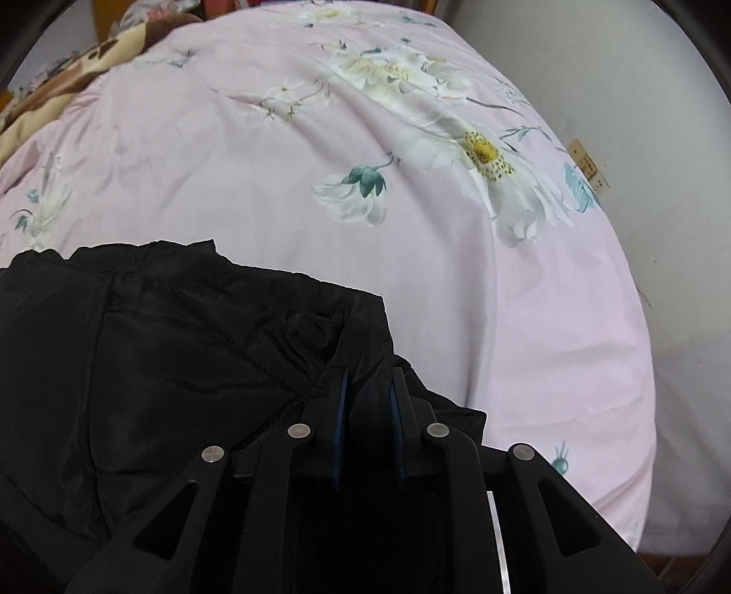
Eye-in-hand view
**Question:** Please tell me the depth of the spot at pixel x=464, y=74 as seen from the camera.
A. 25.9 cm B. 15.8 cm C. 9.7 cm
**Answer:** A

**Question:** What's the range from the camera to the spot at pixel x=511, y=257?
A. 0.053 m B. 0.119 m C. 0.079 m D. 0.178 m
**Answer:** D

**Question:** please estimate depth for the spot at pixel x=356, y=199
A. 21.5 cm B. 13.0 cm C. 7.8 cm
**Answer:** A

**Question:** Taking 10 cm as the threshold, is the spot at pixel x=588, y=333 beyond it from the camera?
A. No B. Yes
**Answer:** B

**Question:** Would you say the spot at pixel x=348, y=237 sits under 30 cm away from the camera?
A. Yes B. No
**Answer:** A

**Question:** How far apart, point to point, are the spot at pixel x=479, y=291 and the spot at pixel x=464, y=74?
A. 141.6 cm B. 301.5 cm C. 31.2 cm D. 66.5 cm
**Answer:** C

